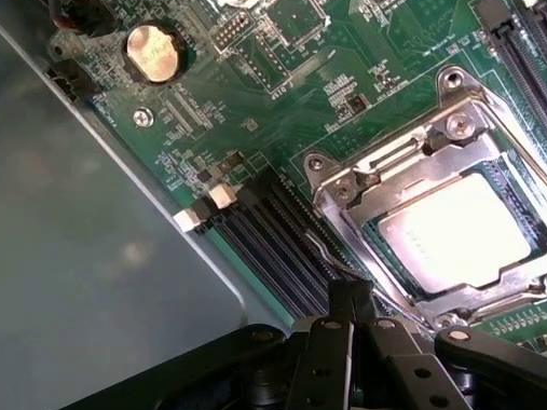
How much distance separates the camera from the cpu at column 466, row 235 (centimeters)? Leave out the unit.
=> 15.0
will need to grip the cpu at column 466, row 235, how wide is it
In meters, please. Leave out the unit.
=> 0.042
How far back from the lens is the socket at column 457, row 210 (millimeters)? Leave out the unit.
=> 147
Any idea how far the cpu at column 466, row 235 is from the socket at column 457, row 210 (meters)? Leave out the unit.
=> 0.011
